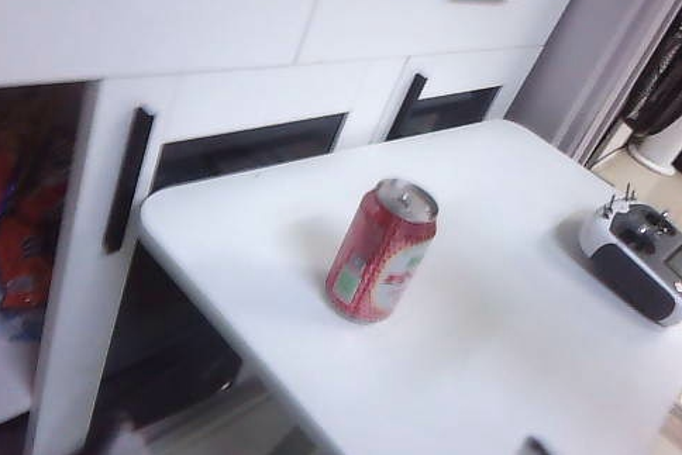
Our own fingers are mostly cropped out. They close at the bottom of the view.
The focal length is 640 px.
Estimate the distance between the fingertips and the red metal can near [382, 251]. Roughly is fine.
About 39cm.
